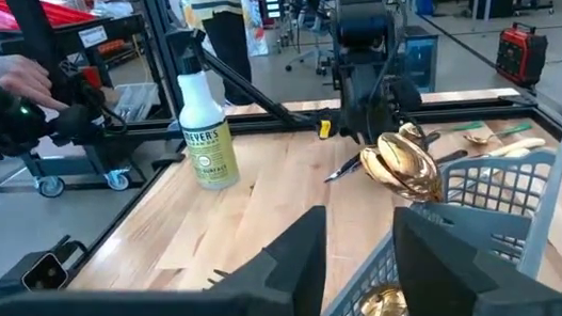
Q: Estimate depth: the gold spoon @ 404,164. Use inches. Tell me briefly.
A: Measured from the camera, the gold spoon @ 404,164 is 11.4 in away.
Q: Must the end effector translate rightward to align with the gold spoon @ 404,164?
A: Yep
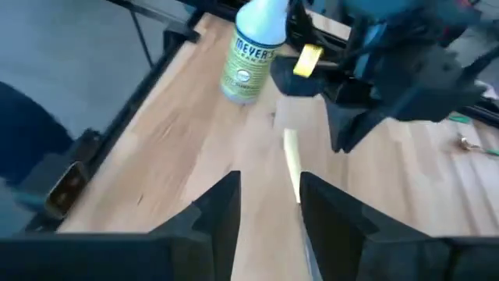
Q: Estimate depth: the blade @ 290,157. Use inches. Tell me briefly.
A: Measured from the camera, the blade @ 290,157 is 14.0 in away.
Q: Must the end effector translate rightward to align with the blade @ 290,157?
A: Yep
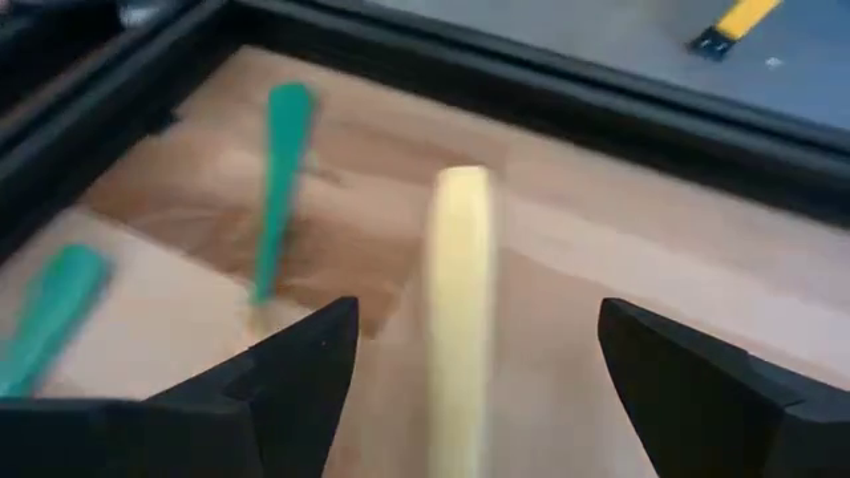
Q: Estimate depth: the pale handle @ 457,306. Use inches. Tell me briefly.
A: Measured from the camera, the pale handle @ 457,306 is 4.8 in away.
